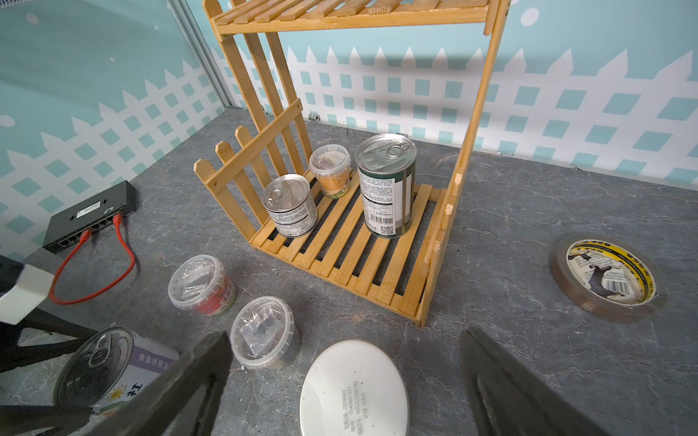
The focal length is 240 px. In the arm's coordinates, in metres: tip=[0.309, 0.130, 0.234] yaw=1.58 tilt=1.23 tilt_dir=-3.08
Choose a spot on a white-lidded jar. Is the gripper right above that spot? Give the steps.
White-lidded jar: pixel (354, 389)
Going straight down, the gripper lands at: (369, 406)
Gap right in the image ≈ -0.011 m
Gap up in the image ≈ 0.011 m
Image right, in the arm's axes = (cos(yaw), sin(yaw)) = (cos(1.58), sin(1.58)) = (-0.009, 1.000)
Image up, in the arm's axes = (-sin(yaw), cos(yaw)) = (-1.000, -0.009)
Move = gap right × image right + gap up × image up = -0.011 × (-0.009, 1.000) + 0.011 × (-1.000, -0.009) = (-0.011, -0.011) m
Goal = tip + move = (0.309, 0.130) + (-0.011, -0.011) = (0.298, 0.119) m
Distance to move = √((-0.011)² + (-0.011)²) = 0.016 m
Lined up (within 0.02 m)? 0.016 < 0.02, so yes
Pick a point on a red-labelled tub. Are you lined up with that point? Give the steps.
Red-labelled tub: pixel (200, 284)
Going straight down, the gripper lands at: (369, 406)
Gap right in the image ≈ -0.221 m
Gap up in the image ≈ 0.131 m
Image right, in the arm's axes = (cos(yaw), sin(yaw)) = (cos(1.58), sin(1.58)) = (-0.009, 1.000)
Image up, in the arm's axes = (-sin(yaw), cos(yaw)) = (-1.000, -0.009)
Move = gap right × image right + gap up × image up = -0.221 × (-0.009, 1.000) + 0.131 × (-1.000, -0.009) = (-0.129, -0.222) m
Goal = tip + move = (0.309, 0.130) + (-0.129, -0.222) = (0.180, -0.092) m
Distance to move = √((-0.129)² + (-0.222)²) = 0.257 m
Lined up (within 0.02 m)? 0.257 ≥ 0.02, so no
